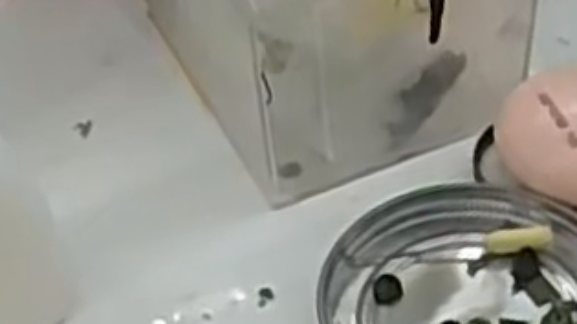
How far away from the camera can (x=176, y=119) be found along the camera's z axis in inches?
15.41

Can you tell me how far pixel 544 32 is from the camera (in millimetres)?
406

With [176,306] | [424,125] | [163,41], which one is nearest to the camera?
[176,306]

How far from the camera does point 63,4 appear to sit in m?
0.44

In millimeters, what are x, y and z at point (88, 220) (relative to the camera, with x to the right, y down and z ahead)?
(-59, 17, 366)

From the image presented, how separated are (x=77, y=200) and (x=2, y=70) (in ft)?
0.23

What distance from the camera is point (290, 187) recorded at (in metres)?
0.36

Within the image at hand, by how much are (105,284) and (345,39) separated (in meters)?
0.10

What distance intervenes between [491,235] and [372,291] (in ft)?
0.12

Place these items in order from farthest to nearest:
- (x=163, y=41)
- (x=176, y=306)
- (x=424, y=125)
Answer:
(x=163, y=41) > (x=424, y=125) > (x=176, y=306)

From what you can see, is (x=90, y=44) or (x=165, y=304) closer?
(x=165, y=304)

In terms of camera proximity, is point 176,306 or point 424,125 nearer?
point 176,306

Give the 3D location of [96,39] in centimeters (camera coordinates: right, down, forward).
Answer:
(-6.6, -4.2, 42.3)

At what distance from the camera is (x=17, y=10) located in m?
0.44

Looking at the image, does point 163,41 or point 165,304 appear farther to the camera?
point 163,41

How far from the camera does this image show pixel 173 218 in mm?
364

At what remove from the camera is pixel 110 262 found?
1.160ft

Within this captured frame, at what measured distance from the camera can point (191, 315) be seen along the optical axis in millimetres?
336

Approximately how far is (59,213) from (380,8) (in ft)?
0.38

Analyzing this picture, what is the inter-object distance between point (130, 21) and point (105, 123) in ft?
0.16

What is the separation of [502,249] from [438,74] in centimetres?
5.5

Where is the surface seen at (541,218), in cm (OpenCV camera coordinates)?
(7.0, 1.6, 34.5)

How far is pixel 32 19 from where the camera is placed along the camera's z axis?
43.6cm
